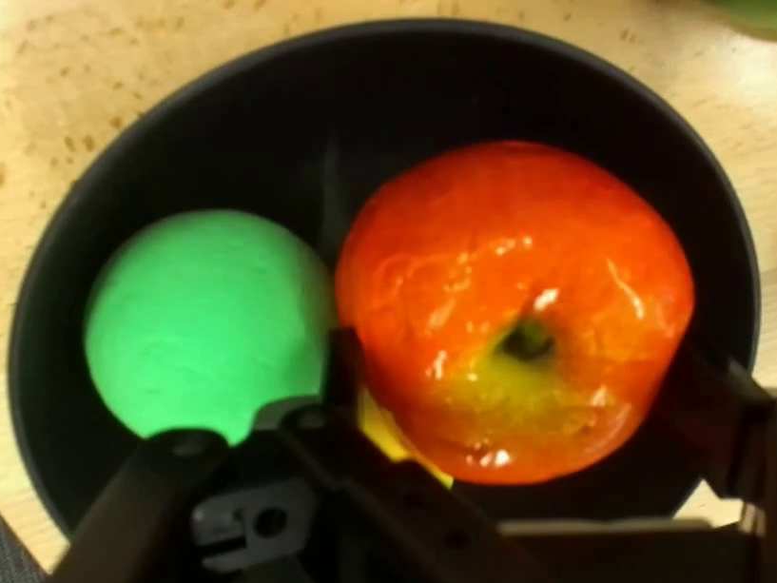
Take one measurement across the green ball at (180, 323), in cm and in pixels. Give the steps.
True span: about 5.2 cm
Opposite edges: (85, 318), (326, 333)
Span in the image = sqrt((326 - 85)^2 + (333 - 318)^2) = 241 px
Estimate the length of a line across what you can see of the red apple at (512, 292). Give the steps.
True span: about 7.4 cm
Opposite edges: (443, 154), (596, 462)
Span in the image = sqrt((596 - 443)^2 + (462 - 154)^2) = 344 px
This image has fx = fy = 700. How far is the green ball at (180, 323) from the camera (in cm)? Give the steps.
Distance = focal length * true span / span in the image = 700 * 5.2 / 241 = 15.1 cm
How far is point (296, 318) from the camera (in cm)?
14.9
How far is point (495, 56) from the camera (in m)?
0.14
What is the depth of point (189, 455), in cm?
10.9
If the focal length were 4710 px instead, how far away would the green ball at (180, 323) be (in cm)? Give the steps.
Distance = focal length * true span / span in the image = 4710 * 5.2 / 241 = 101.6 cm
